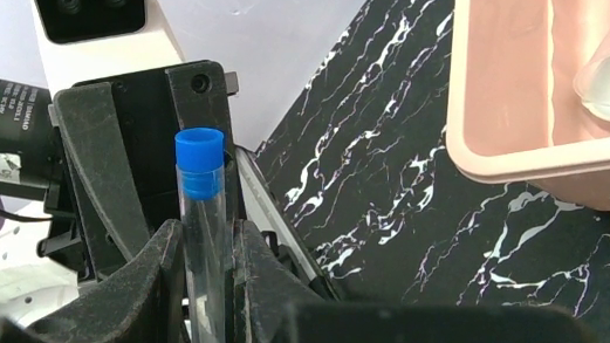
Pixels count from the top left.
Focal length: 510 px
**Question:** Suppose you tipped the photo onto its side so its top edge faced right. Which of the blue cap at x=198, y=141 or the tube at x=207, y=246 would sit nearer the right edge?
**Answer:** the blue cap

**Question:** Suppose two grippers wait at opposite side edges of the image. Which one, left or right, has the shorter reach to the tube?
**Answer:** left

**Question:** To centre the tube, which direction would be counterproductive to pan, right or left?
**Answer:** right

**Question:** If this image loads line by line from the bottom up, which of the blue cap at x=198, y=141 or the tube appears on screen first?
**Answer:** the tube

